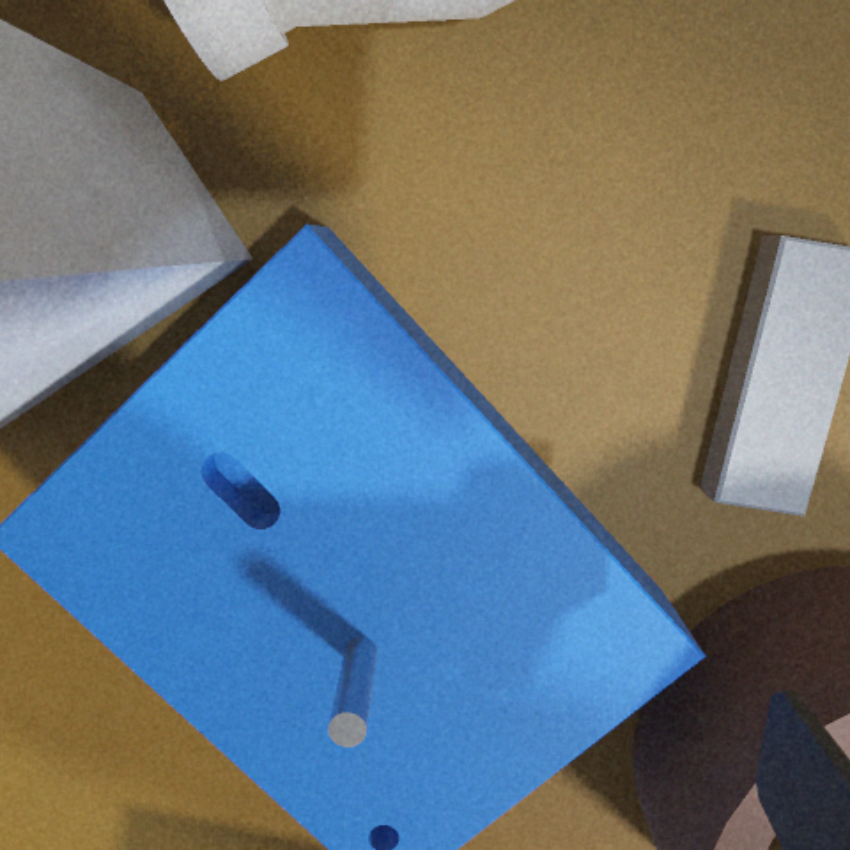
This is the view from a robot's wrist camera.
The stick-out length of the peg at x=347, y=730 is 1.0 inches.
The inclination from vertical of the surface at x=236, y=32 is 33°.
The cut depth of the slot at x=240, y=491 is 0.4 inches.
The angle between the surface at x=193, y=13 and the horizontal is 35°.
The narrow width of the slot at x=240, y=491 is 0.3 inches.
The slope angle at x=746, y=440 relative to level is 0°.
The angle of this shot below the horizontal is 77°.
